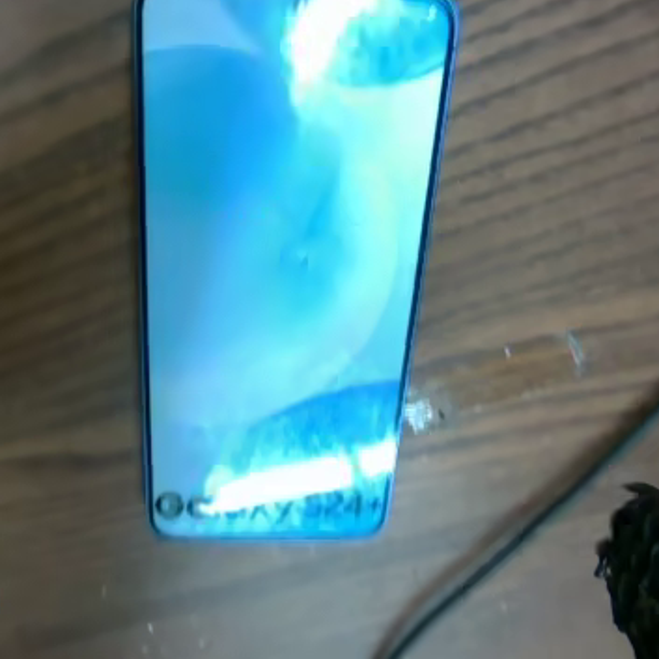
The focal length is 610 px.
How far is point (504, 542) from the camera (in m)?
0.215
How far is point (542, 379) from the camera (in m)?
0.191
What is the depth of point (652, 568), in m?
0.085
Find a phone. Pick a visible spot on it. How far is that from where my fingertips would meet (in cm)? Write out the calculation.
Where the fingertips would meet: pixel (275, 539), depth ≈ 9.5 cm
Phone: pixel (294, 79), depth ≈ 14.4 cm
Ahead = object depth − fingertip depth = 14.4 − 9.5 = 4.9 cm
Right of the fingertips ≈ 0.4 cm
Down from the fingertips ≈ -9.2 cm
Distance = √(ahead² + right² + down²) = √(4.9² + 0.4² + (-9.2)²) = 10.4 cm
